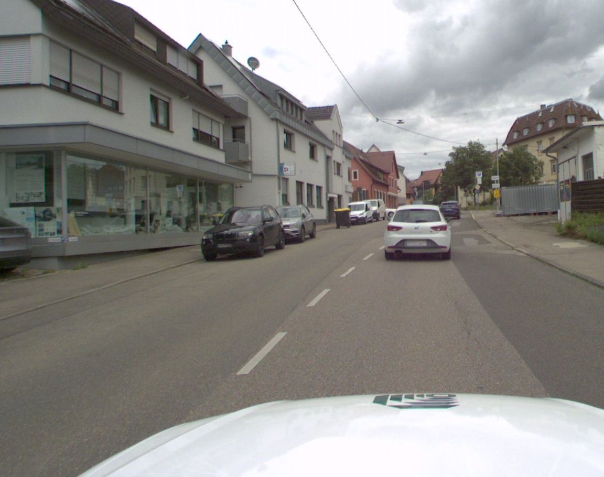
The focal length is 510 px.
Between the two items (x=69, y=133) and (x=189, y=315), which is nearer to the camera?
(x=189, y=315)

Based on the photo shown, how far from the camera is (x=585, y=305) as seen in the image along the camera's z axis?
675cm

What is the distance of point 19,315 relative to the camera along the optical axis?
986cm

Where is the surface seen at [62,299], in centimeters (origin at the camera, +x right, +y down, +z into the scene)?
(-443, 110, 1115)

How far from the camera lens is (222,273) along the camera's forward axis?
510 inches

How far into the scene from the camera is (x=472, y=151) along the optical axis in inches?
2960

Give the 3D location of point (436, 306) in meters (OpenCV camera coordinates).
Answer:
(1.97, 0.98, 7.15)

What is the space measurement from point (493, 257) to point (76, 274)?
35.1 feet

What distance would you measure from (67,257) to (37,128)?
3558 mm

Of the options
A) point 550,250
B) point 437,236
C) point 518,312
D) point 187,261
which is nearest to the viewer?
point 518,312

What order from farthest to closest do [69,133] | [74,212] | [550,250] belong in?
[74,212] > [69,133] > [550,250]

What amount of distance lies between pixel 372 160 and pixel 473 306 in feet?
229

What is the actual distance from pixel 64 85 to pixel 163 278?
748cm

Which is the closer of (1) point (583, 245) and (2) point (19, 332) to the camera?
(2) point (19, 332)

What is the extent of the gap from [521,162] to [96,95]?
59080 millimetres

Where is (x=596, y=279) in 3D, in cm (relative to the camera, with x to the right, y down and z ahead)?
(549, 79, 863)

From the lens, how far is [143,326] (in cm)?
761

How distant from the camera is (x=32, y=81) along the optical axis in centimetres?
1540

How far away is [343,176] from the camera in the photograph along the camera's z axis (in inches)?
1930

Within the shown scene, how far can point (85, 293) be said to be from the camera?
38.7 feet

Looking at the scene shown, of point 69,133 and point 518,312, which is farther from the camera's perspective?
point 69,133

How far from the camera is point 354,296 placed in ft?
27.1

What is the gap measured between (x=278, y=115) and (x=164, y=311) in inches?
1012
